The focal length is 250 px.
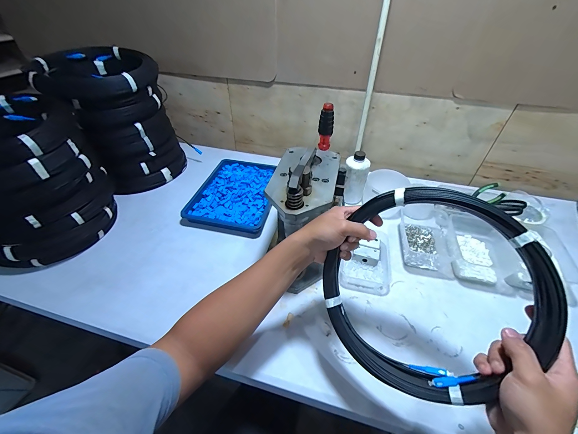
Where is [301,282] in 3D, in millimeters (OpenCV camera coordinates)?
(29, 150, 576)

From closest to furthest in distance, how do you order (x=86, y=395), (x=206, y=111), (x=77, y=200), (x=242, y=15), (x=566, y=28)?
(x=86, y=395), (x=77, y=200), (x=566, y=28), (x=242, y=15), (x=206, y=111)

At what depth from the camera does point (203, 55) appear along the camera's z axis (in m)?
0.915

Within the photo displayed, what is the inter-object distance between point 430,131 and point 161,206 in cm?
95.0

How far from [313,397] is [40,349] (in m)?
1.474

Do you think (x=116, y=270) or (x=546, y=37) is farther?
(x=546, y=37)

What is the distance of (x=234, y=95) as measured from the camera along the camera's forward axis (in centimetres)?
98.3

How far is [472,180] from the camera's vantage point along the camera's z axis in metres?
0.989

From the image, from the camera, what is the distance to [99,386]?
0.811ft

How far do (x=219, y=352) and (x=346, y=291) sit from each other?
1.051 feet

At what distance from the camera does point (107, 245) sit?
64.5 centimetres

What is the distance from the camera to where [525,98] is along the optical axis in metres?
0.775

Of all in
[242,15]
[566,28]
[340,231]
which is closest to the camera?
[340,231]

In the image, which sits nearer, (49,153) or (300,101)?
(49,153)

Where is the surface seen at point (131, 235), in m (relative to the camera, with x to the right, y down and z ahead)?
(-0.417, 0.048, 0.667)

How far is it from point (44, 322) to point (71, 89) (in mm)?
1182

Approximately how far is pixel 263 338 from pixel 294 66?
0.844 meters

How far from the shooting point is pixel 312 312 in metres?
0.541

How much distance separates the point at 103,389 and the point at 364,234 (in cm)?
35.2

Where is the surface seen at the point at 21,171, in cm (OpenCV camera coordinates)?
(-49.4, -8.5, 46.5)

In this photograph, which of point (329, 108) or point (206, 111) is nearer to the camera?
point (329, 108)

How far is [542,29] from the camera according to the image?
2.180 ft

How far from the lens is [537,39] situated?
2.232 ft
